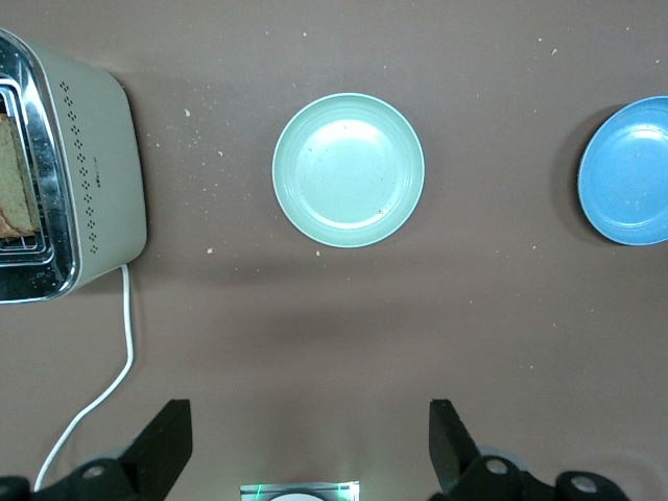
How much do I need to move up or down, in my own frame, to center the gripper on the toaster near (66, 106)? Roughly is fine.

Up: 182 mm

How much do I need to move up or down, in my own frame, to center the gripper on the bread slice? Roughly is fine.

Up: 72 mm

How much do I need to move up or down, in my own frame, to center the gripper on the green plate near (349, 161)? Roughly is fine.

Up: 154 mm

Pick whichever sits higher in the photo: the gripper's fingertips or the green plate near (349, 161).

The green plate near (349, 161)

